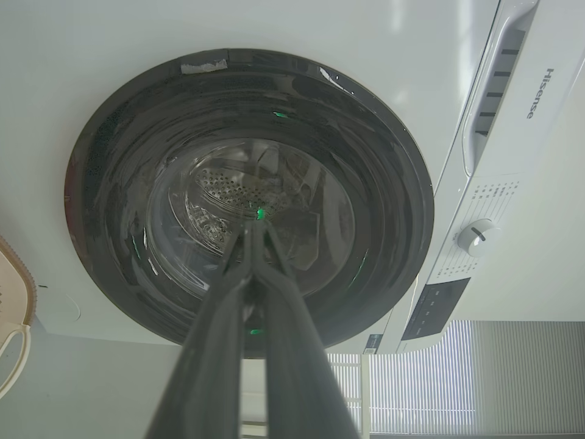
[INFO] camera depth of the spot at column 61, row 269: 49.0 cm
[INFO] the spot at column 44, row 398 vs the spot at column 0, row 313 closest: The spot at column 0, row 313
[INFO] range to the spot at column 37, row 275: 50.2 cm
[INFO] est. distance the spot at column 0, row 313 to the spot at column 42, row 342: 27.0 cm
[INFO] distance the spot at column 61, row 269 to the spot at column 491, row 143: 69.9 cm
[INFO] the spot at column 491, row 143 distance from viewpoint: 40.3 cm
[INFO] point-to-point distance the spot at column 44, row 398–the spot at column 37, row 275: 34.5 cm
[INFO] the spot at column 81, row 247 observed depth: 40.4 cm
